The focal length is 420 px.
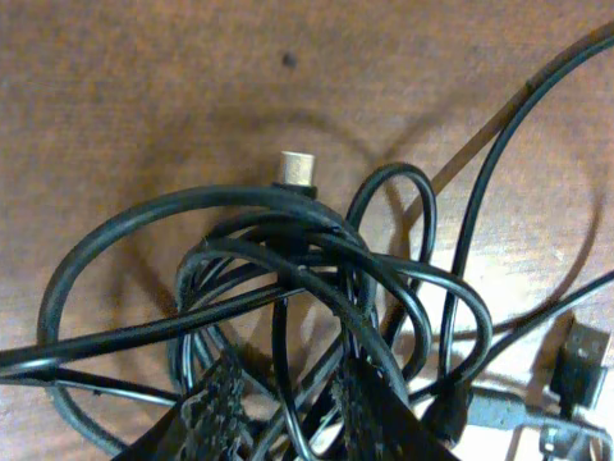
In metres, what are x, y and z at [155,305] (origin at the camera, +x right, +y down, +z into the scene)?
(-0.042, 0.021, 0.113)

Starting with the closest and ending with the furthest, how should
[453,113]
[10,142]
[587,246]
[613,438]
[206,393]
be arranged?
[206,393], [10,142], [453,113], [587,246], [613,438]

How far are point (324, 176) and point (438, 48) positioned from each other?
0.050 meters

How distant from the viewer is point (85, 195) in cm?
10.2

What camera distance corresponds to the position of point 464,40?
0.123 meters

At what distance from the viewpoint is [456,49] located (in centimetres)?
12.3

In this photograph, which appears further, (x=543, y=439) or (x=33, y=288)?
(x=543, y=439)

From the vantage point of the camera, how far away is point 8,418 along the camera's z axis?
0.108m

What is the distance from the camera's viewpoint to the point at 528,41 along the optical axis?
0.129 metres

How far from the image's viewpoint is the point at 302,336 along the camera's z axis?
12.8 centimetres

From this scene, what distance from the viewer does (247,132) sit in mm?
110

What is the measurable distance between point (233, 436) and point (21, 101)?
8.8cm

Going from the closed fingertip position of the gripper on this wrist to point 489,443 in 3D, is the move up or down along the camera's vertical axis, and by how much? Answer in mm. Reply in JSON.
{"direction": "down", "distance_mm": 49}

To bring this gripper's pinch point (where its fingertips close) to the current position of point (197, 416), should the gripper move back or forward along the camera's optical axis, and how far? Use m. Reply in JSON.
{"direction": "back", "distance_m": 0.030}

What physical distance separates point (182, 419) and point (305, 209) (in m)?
0.050

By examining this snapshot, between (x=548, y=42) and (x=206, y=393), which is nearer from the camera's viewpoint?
(x=206, y=393)

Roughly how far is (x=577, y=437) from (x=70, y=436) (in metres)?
0.176

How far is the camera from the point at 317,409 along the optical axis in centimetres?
12.4

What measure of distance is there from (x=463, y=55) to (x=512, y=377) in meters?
0.117

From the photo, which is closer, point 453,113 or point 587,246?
point 453,113

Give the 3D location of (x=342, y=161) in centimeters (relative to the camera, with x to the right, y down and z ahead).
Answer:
(1.0, -2.0, 12.0)

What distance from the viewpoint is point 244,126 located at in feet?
0.361

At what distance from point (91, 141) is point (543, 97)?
136 mm

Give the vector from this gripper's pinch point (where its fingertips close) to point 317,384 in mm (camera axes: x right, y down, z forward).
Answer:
(5, 12, 28)

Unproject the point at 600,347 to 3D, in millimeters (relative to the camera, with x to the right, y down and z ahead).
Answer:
(116, 46, 164)

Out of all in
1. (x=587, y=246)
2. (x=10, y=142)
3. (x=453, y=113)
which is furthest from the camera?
(x=587, y=246)

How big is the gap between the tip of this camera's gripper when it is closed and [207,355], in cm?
3.2
